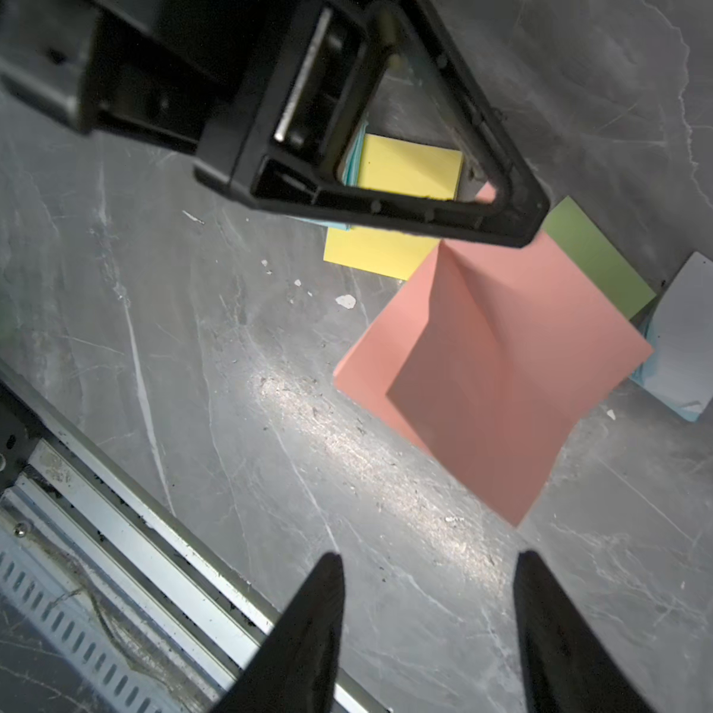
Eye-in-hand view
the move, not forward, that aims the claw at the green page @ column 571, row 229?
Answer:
Right: 0.09 m / up: 0.04 m
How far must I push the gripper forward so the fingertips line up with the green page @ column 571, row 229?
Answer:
0.18 m
